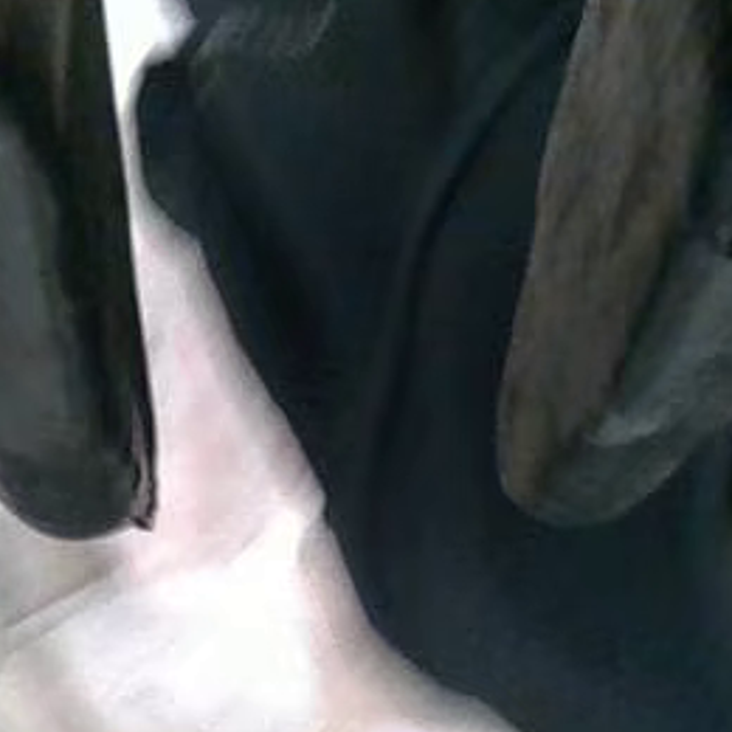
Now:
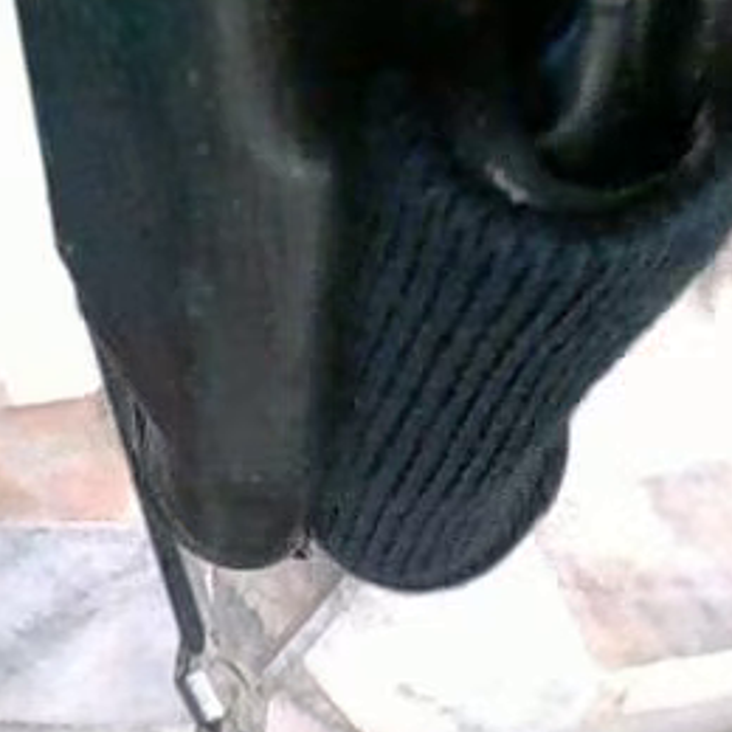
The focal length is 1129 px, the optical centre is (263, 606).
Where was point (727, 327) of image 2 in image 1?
hidden
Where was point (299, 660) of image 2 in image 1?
[54, 635]
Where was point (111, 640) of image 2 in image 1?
out of view
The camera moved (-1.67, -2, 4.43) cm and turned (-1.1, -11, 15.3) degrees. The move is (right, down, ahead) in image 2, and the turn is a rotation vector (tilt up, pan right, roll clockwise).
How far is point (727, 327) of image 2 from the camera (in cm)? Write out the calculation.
In image 1: hidden, so can't triangulate
Estimated depth ≈ 87.1 cm
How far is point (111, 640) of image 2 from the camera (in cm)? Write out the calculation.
In image 1: out of view, so can't triangulate
Estimated depth ≈ 111.2 cm
